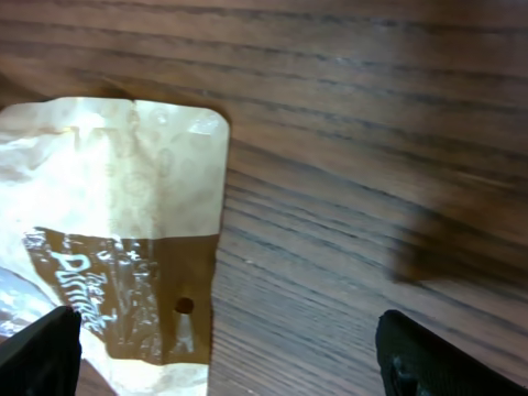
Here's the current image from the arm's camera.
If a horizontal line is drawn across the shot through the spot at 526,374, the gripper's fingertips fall above it.
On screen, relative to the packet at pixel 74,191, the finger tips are lower.
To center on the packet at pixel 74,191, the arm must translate left.
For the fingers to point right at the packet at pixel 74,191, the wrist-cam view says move up.
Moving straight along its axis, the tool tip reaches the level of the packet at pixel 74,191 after 0.038 m.
